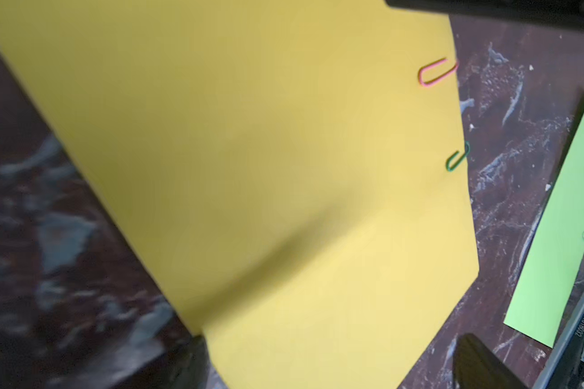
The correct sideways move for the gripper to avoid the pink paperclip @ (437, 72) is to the left.
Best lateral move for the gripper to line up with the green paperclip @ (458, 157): right.
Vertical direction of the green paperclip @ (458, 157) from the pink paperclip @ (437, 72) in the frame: down
